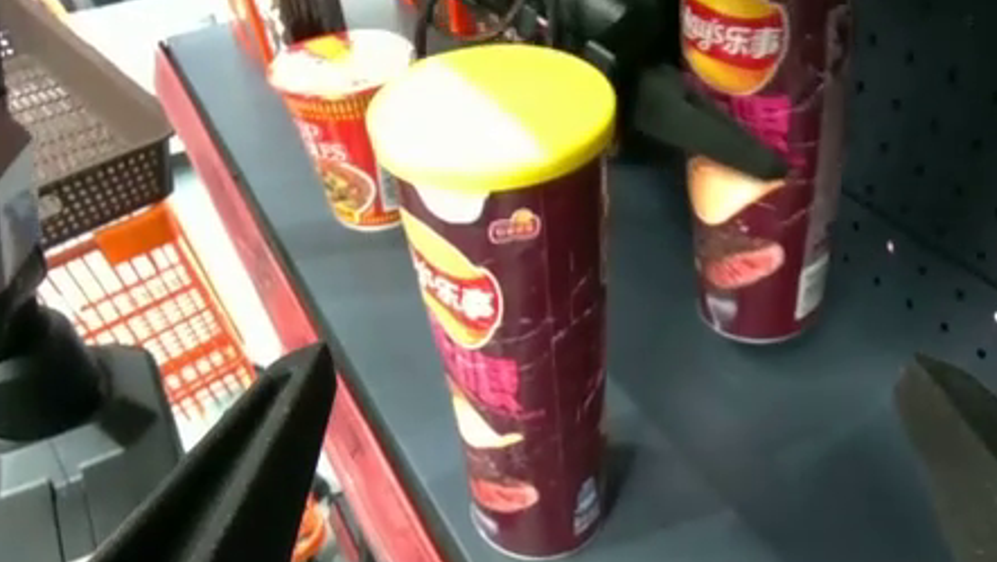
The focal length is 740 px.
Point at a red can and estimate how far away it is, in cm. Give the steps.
Pixel: (332, 68)
Edge pixels: (329, 202), (343, 35)
Span in the image = sqrt((343 - 329)**2 + (202 - 35)**2) = 168 px
Real span ~ 10.6 cm
Distance = focal length * real span / span in the image = 740 * 10.6 / 168 = 46.7 cm
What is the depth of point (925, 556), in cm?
34.4
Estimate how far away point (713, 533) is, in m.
0.356
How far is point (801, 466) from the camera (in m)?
0.380
